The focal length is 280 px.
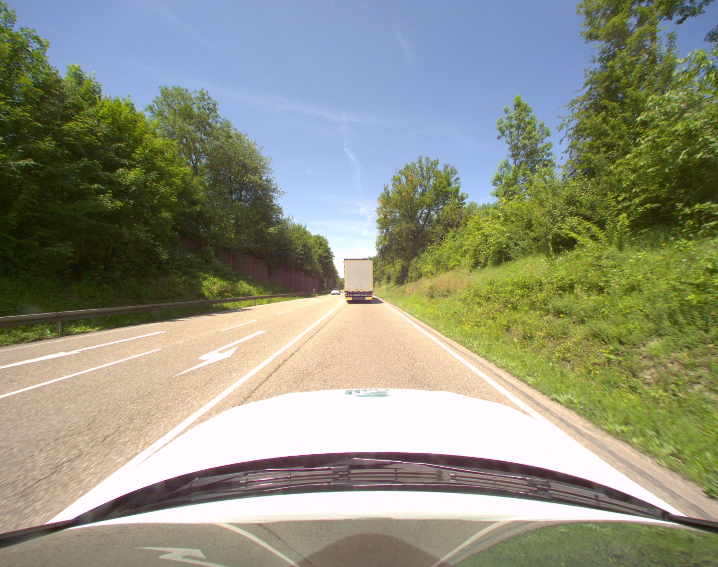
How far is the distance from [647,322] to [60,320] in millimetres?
15690

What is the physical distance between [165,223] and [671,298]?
20877 millimetres

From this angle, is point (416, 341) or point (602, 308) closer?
point (602, 308)

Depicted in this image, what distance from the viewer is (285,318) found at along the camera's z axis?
531 inches

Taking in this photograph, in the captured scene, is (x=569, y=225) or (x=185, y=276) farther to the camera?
(x=185, y=276)

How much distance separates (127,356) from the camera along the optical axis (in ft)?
20.7

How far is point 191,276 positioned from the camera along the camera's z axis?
866 inches

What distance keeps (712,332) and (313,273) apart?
215ft

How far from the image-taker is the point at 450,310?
13.8m

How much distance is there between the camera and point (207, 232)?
28737 millimetres

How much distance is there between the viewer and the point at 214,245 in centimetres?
3004

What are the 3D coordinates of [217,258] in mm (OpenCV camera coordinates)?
(-15644, -2755, 30874)

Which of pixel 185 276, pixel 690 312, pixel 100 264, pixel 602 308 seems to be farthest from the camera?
pixel 185 276

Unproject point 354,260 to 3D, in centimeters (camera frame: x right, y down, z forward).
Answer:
(-37, -198, 2380)

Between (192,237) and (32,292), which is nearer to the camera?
(32,292)

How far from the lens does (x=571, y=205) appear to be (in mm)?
9874

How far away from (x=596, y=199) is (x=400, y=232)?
33.5 m

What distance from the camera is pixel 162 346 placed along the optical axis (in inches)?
293

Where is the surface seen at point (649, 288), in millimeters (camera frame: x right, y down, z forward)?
(5146, 91, 4819)

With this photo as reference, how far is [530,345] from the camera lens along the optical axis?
21.0ft

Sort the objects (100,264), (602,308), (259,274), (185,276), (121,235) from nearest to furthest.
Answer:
(602,308) → (100,264) → (121,235) → (185,276) → (259,274)

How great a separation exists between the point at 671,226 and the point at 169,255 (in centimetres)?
2721

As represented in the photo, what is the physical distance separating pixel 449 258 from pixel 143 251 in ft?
73.7
